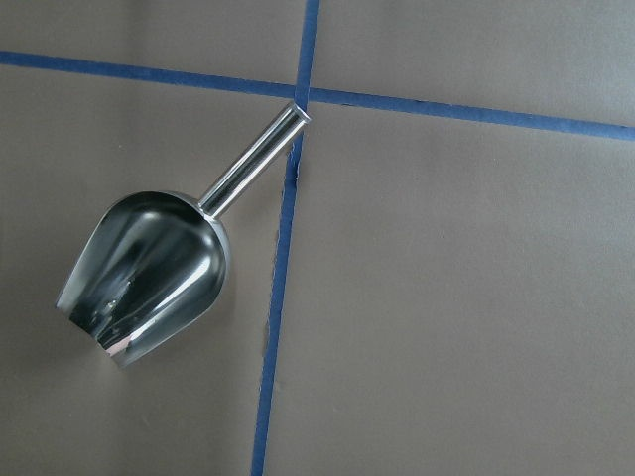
the spot at pixel <26, 44> distance from viewpoint:
34.5 centimeters.
estimated depth of the spot at pixel <424, 61>:
34.5 centimeters.
distance the spot at pixel <345, 335> to the spot at pixel <77, 198>:
23.4 centimeters.
measured depth of the spot at pixel <335, 253>:
35.7 centimeters.
distance from the spot at pixel <335, 253> to the spot at pixel <26, 44>:
28.3 centimeters.
3D dist the spot at pixel <424, 61> to the spot at pixel <467, 223>:
12.7 centimeters.
lens-to-spot at pixel <345, 335> distance:
36.2 centimeters.
